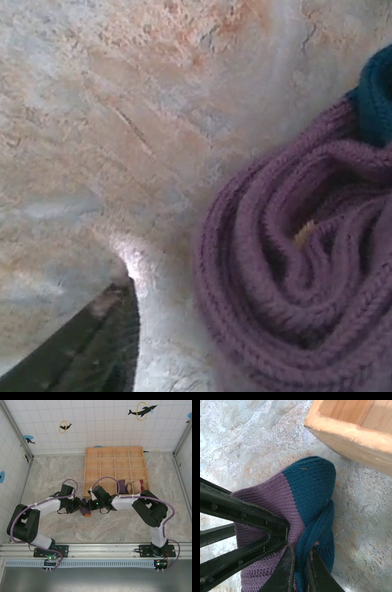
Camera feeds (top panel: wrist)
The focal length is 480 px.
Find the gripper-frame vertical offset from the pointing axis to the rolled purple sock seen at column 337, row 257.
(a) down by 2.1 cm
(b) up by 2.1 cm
b

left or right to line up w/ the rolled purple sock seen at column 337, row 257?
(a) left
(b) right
b

